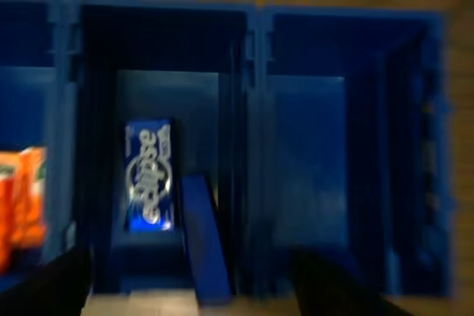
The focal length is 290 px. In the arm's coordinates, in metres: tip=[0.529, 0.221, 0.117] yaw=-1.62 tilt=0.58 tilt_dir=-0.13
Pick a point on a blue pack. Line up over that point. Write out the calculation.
Blue pack: at (148, 175)
Spot straight below the gripper: (189, 221)
Gap right in the picture ~ -0.027 m
Gap up in the picture ~ 0.027 m
Picture right, in the arm's axes = (cos(yaw), sin(yaw)) = (cos(-1.62), sin(-1.62)) = (-0.049, -0.999)
Picture up, in the arm's axes = (-sin(yaw), cos(yaw)) = (0.999, -0.049)
Move = gap right * picture right + gap up * picture up = -0.027 * (-0.049, -0.999) + 0.027 * (0.999, -0.049) = (0.028, 0.026) m
New position = tip + move = (0.529, 0.221) + (0.028, 0.026) = (0.557, 0.247) m
Distance to move = sqrt(0.028**2 + 0.026**2) = 0.038 m
Already lined up (within 0.02 m)? 0.038 >= 0.02, so no
